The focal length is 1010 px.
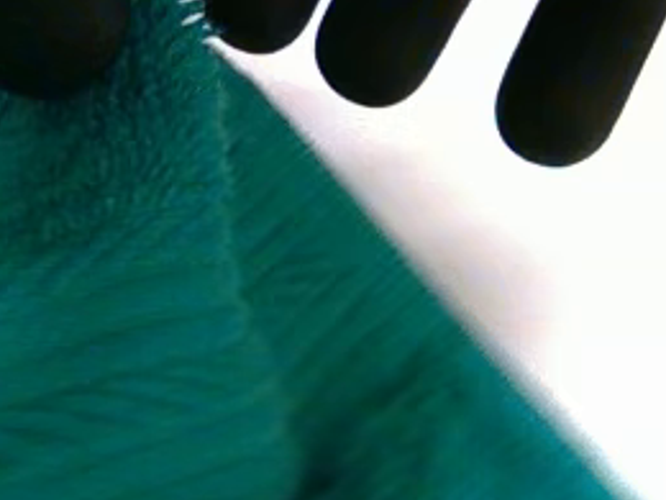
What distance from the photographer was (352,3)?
0.129m

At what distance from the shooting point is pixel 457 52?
0.825 ft

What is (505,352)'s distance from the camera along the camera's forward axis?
175 mm

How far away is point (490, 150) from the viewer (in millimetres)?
224

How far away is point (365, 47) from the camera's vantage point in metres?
0.129

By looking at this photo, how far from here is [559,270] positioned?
0.201 m

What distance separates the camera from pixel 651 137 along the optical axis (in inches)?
10.70

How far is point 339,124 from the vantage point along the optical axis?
0.202m

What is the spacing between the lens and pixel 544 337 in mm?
184
